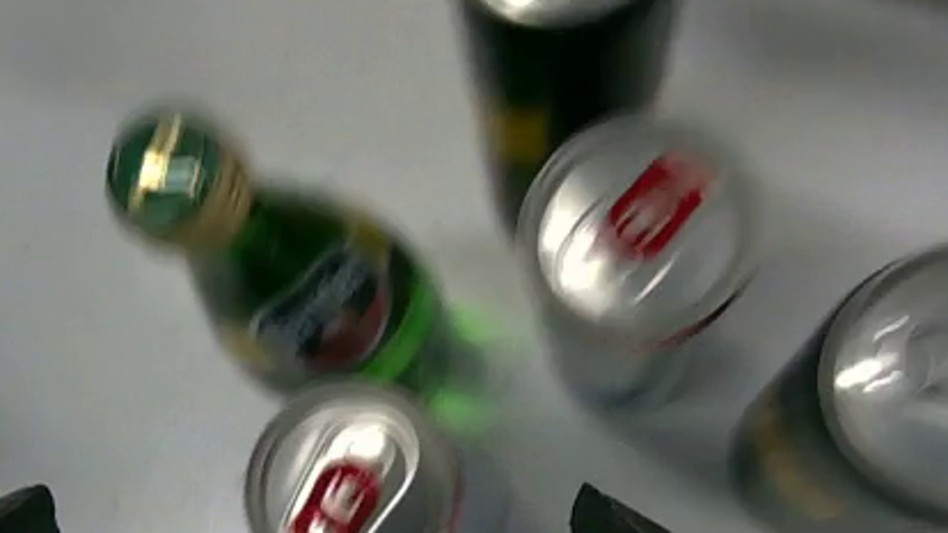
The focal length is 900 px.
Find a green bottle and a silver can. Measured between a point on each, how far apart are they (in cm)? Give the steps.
Green bottle: pixel (314, 293), depth ≈ 22.4 cm
Silver can: pixel (365, 504), depth ≈ 21.0 cm
Offset across the image ≈ 5.2 cm
Depth offset = 22.4 - 21.0 = 1.4 cm
Straight-line distance = √(offset across the image² + depth offset²) = √(5.2² + 1.4²) = 5.4 cm
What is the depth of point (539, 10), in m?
0.20
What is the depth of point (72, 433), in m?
0.39
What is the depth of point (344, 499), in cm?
21.2
